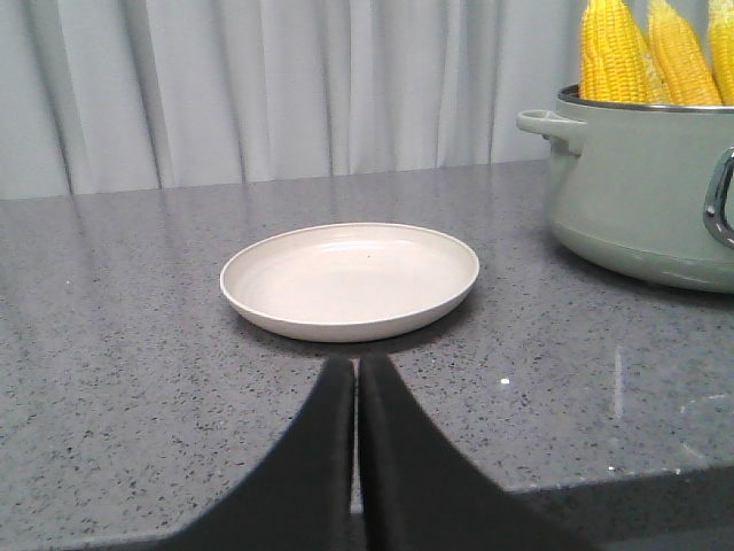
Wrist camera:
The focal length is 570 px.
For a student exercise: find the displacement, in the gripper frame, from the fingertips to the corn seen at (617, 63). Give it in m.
0.212 metres right, 0.043 metres up and 0.370 metres forward

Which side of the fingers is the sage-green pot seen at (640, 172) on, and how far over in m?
0.197 metres right

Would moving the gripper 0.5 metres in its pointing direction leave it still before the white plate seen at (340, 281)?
no

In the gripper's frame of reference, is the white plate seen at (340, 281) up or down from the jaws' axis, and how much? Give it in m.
0.119 metres down

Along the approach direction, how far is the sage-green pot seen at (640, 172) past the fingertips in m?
0.277 metres

